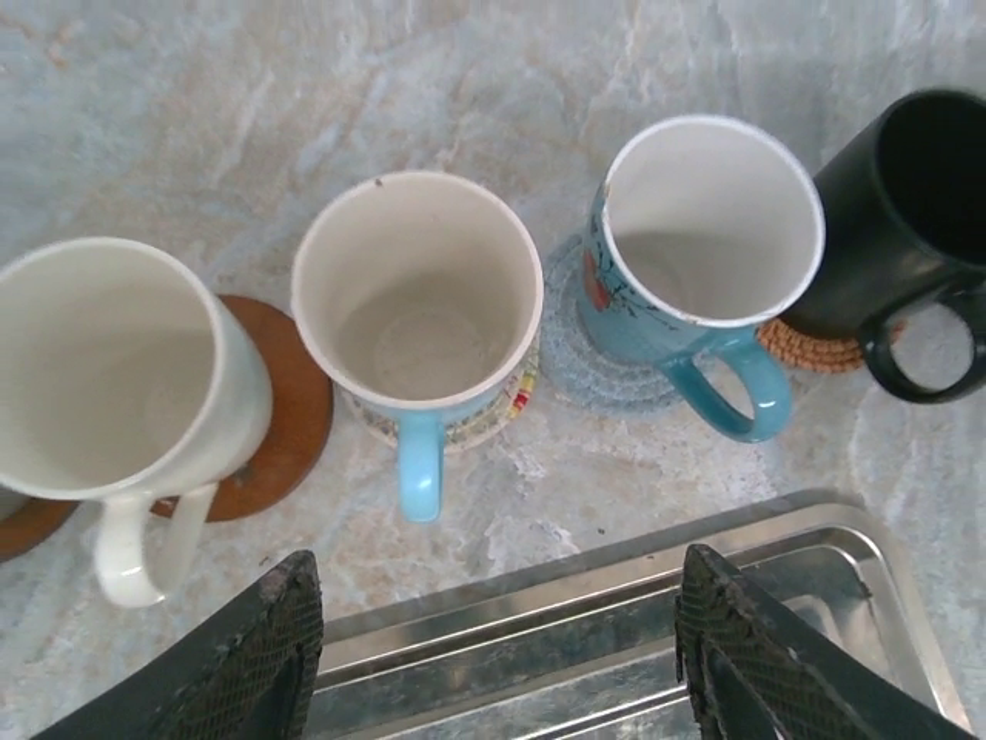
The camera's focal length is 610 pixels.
Question: how far ahead of the gripper tips is the tray at (x=647, y=617) along its axis
I need it in centimetres. Return JSON.
Answer: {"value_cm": 13.0}

Question: Is the gap between the fingertips and the cup at (x=416, y=293) smaller than 50 cm? Return JSON.
Answer: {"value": true}

Question: Would a move to the left bring the gripper in line with the patterned coaster at (x=521, y=395)? Return JSON.
Answer: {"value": false}

Question: How far left/right must the TCP travel to sit in line with the white mug at (x=108, y=363) in centimetres? Return JSON. Use signs: + is left.
Answer: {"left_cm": 15.6}

Question: Does the tray at (x=647, y=617) lie on the left-hand or right-hand side of the gripper? Return JSON.
Answer: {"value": "right"}

Question: You're looking through the wrist camera. How would you move to aim straight at the blue flowered mug at (x=701, y=232) in centimetres? Return JSON. Count left and up as positive.
Answer: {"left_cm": -9.1, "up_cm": 0.6}

Question: With depth held fixed, what translation aligns the gripper with the black mug at (x=909, y=185) in centimetres? Return JSON. Positive means left and up.
Answer: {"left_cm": -19.6, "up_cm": 2.2}

